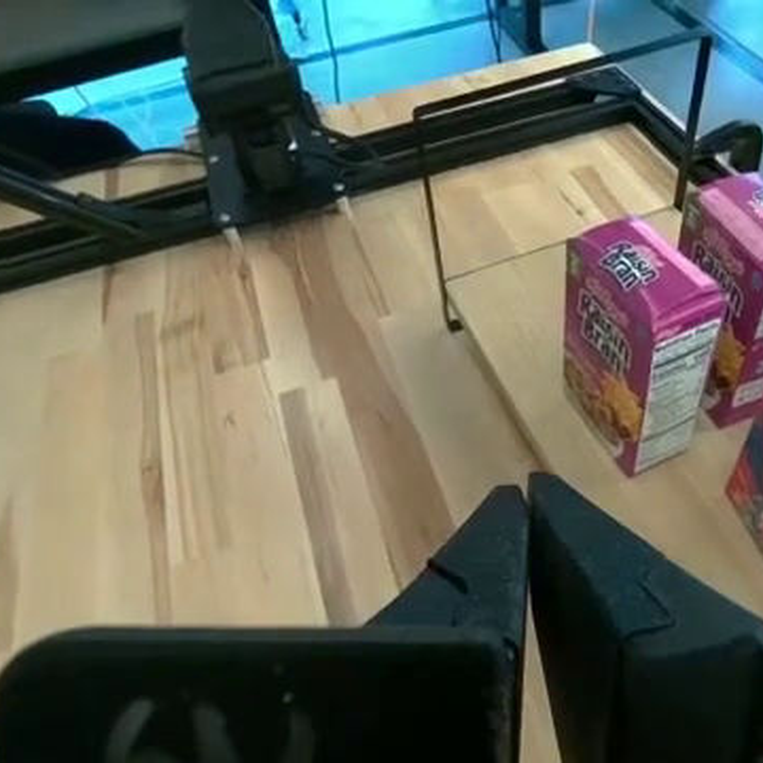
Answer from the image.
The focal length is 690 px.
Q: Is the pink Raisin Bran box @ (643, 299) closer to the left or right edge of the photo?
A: right
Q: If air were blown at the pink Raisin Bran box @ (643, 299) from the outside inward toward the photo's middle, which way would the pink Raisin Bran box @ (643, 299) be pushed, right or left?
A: left
